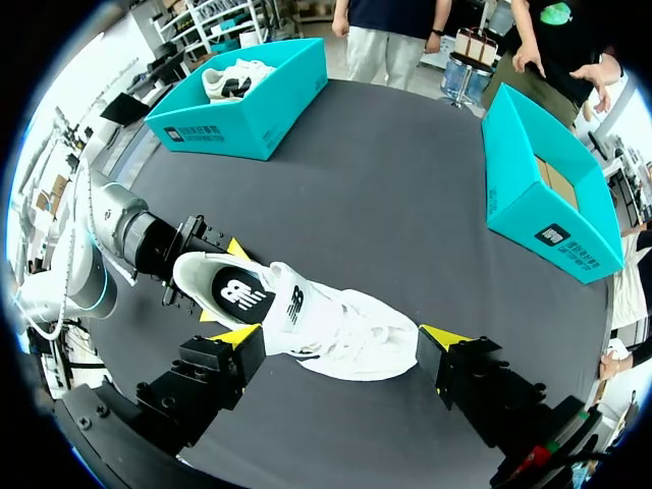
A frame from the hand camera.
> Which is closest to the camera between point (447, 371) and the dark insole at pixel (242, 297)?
Point (447, 371).
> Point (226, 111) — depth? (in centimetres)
24.2 centimetres.
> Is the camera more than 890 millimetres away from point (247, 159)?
No.
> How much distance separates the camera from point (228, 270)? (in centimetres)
25.1 centimetres.
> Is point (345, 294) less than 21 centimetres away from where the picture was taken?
No.
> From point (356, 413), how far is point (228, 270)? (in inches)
10.1 inches.
